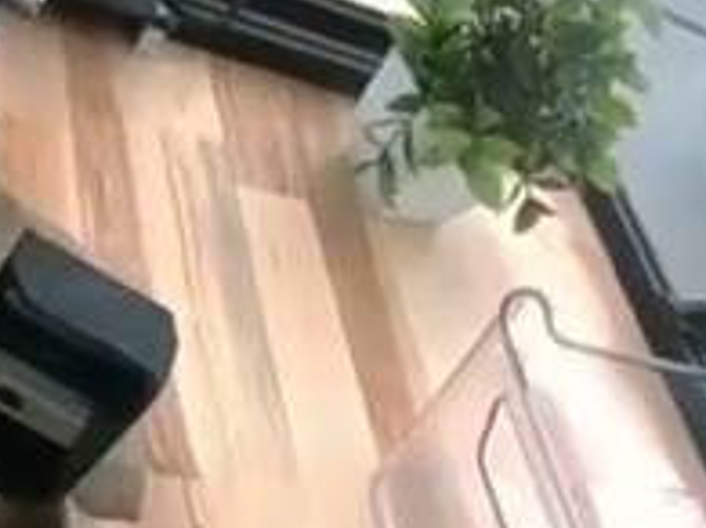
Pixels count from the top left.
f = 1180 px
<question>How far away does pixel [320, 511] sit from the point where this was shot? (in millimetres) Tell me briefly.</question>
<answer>Roughly 480 millimetres.</answer>
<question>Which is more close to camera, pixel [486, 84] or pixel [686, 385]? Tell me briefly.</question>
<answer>Looks like pixel [486, 84].</answer>
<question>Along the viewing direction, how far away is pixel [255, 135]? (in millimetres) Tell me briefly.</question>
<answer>It's 636 millimetres away.</answer>
